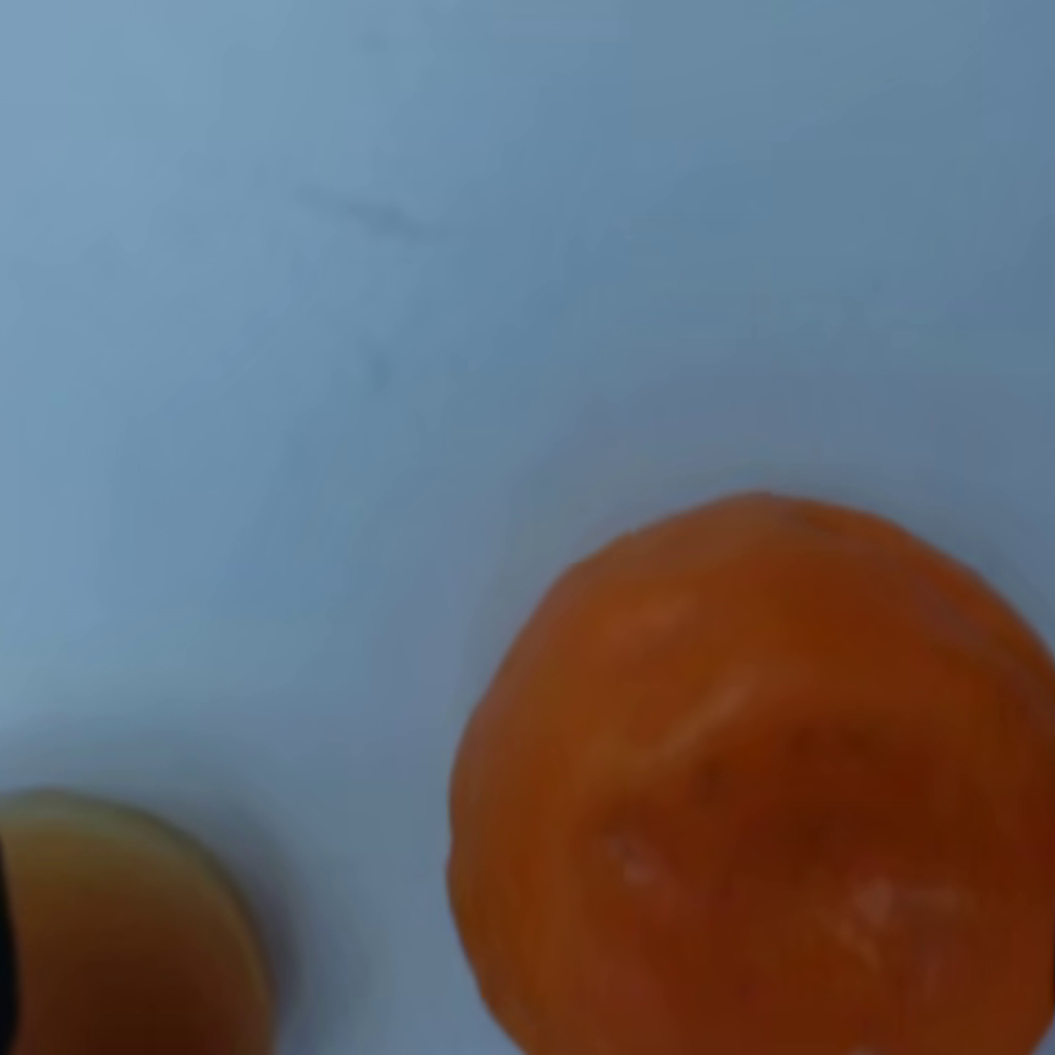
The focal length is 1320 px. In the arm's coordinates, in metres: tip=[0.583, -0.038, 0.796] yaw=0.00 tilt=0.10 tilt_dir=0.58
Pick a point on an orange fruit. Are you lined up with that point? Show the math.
Orange fruit: at (774, 770)
Where the gripper would land: (511, 743)
Gap right in the image ≈ 0.024 m
Gap up in the image ≈ 0.005 m, after correcting for the viewing angle (in raw pixels, the point is below the landing spot)
Image right, in the arm's axes = (cos(yaw), sin(yaw)) = (cos(0.00), sin(0.00)) = (1.000, 0.000)
Image up, in the arm's axes = (-sin(yaw), cos(yaw)) = (0.000, 1.000)
Move = gap right * image right + gap up * image up = 0.024 * (1.000, 0.000) + 0.005 * (0.000, 1.000) = (0.024, 0.005) m
Target = tip + move = (0.583, -0.038) + (0.024, 0.005) = (0.607, -0.033) m
Length of the move = sqrt(0.024^2 + 0.005^2) = 0.025 m
Lined up (within 0.02 m)? 0.025 >= 0.02, so no
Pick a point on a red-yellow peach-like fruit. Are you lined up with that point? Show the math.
Red-yellow peach-like fruit: at (97, 926)
Where the gripper would land: (511, 743)
Gap right in the image ≈ -0.048 m
Gap up in the image ≈ -0.028 m
Image right, in the arm's axes = (cos(yaw), sin(yaw)) = (cos(0.00), sin(0.00)) = (1.000, 0.000)
Image up, in the arm's axes = (-sin(yaw), cos(yaw)) = (0.000, 1.000)
Move = gap right * image right + gap up * image up = -0.048 * (1.000, 0.000) + (-0.028) * (0.000, 1.000) = (-0.048, -0.028) m
Target = tip + move = (0.583, -0.038) + (-0.048, -0.028) = (0.535, -0.066) m
Length of the move = sqrt((-0.048)^2 + (-0.028)^2) = 0.056 m
Lined up (within 0.02 m)? 0.056 >= 0.02, so no
